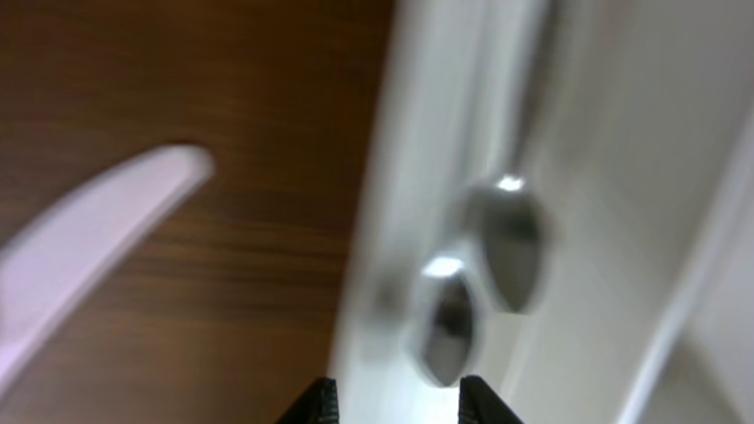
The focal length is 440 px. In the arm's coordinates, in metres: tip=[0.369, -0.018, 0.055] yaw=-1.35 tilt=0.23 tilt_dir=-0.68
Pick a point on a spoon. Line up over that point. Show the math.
Spoon: at (510, 214)
Spot straight below the gripper: (366, 282)
Error right in the picture ≈ 0.053 m
Error up in the picture ≈ 0.024 m
Picture right, in the arm's axes = (cos(yaw), sin(yaw)) = (cos(-1.35), sin(-1.35)) = (0.219, -0.976)
Picture up, in the arm's axes = (-sin(yaw), cos(yaw)) = (0.976, 0.219)
Move = error right × picture right + error up × picture up = 0.053 × (0.219, -0.976) + 0.024 × (0.976, 0.219) = (0.035, -0.046) m
Goal = tip + move = (0.369, -0.018) + (0.035, -0.046) = (0.404, -0.064) m
Distance to move = √(0.035² + (-0.046)²) = 0.058 m
Lined up before the move (within 0.02 m)? 0.058 ≥ 0.02, so no
